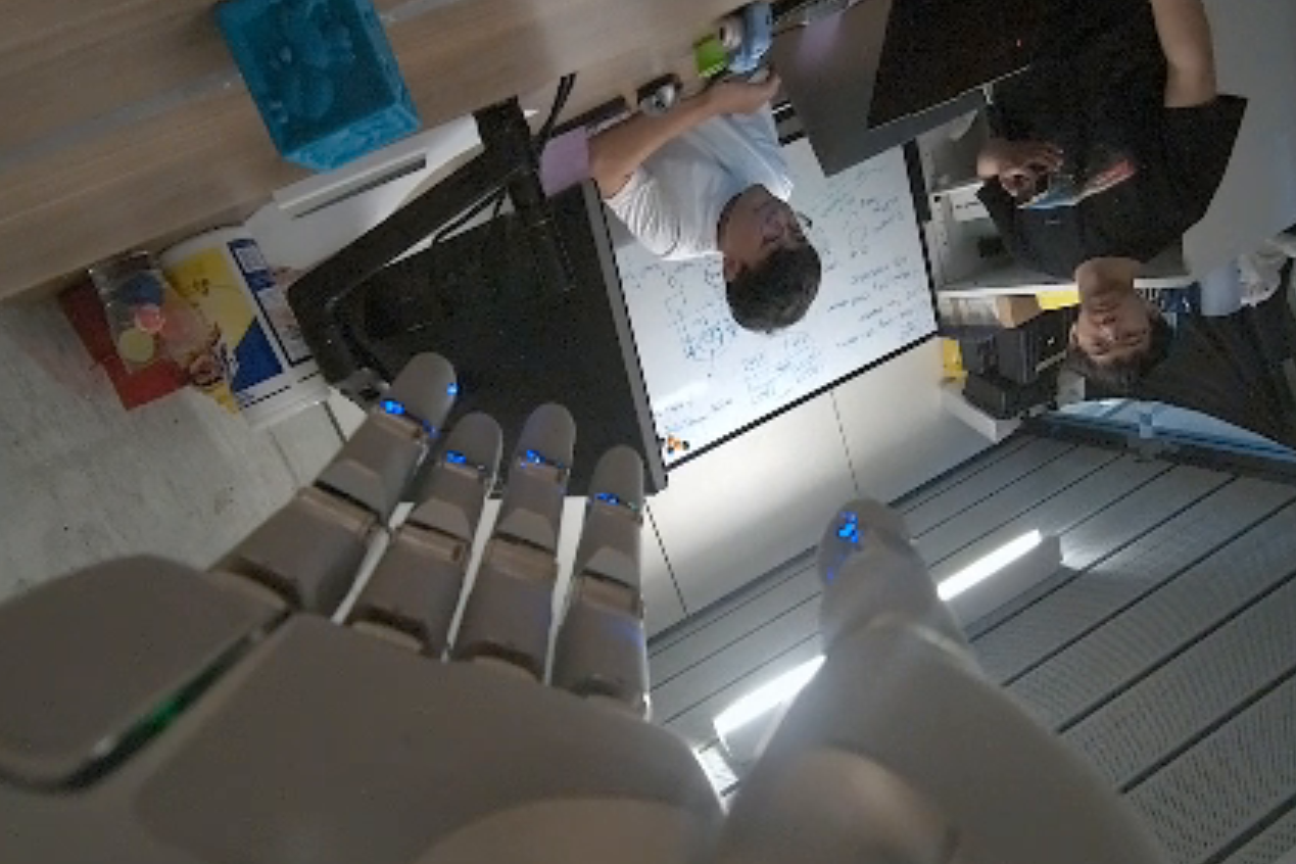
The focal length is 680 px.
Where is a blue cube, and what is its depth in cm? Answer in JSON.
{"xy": [298, 22], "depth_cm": 26.9}
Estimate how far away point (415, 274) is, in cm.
101.1
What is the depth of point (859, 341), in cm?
247.5
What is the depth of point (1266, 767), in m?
1.50
